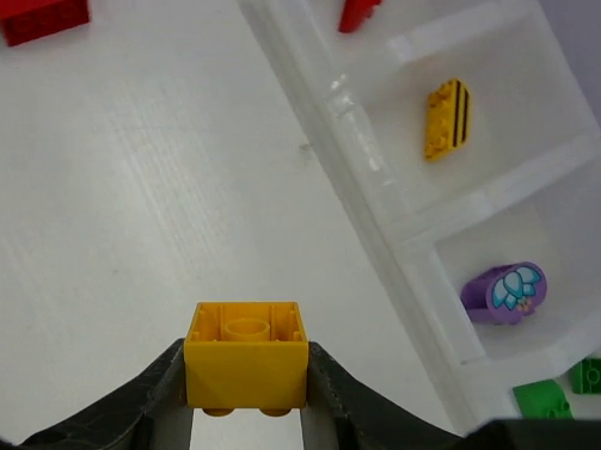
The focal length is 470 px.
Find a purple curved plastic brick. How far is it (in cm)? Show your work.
Location: (506, 293)
Endpoints: (499, 266), (509, 324)
Apparent size = sqrt((509 - 499)^2 + (324 - 266)^2) = 59 px
True size ≈ 4.7 cm
Distance = focal length * true size / apparent size = 470 * 4.7 / 59 = 37.4 cm
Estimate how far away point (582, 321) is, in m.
0.334
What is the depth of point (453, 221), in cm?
32.8
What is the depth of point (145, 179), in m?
0.345
